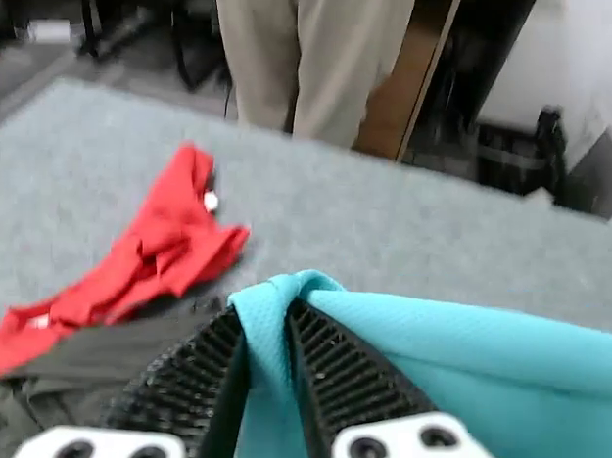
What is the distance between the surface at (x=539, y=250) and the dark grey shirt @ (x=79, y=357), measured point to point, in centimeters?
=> approximately 46.2 cm
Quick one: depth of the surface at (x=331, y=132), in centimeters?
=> approximately 79.7 cm
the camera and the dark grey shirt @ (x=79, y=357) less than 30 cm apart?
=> no
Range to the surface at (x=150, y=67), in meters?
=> approximately 1.730 m
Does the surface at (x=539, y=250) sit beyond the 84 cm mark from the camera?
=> no
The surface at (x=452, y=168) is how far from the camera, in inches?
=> approximately 59.3 in
